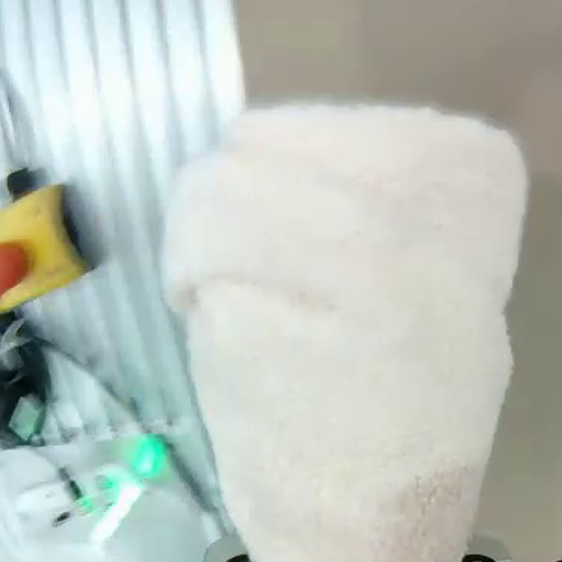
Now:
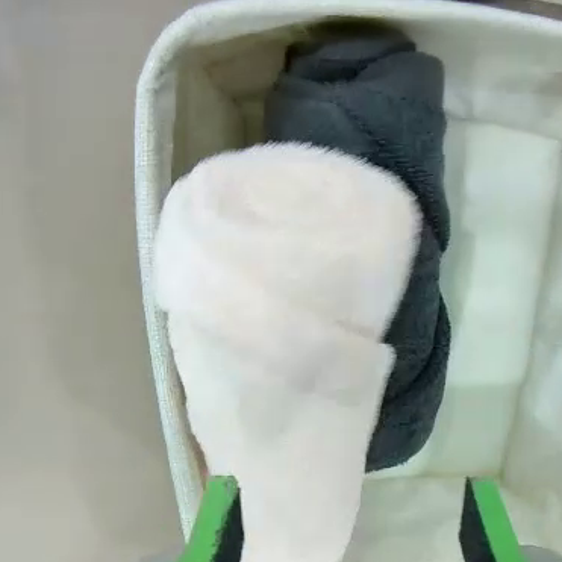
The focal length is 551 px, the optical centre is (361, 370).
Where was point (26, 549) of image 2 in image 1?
out of view
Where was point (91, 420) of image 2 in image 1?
out of view
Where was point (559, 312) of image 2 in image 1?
out of view
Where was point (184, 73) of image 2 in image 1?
out of view
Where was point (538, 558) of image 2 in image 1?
on the gripper
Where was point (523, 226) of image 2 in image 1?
out of view
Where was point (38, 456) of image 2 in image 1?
out of view
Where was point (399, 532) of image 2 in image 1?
out of view
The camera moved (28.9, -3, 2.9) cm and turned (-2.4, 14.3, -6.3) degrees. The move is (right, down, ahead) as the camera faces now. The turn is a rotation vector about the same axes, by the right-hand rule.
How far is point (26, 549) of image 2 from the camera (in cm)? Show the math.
In image 1: out of view, so can't triangulate
Depth ≈ 33.7 cm
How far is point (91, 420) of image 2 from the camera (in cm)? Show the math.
In image 1: out of view, so can't triangulate
Depth ≈ 30.2 cm
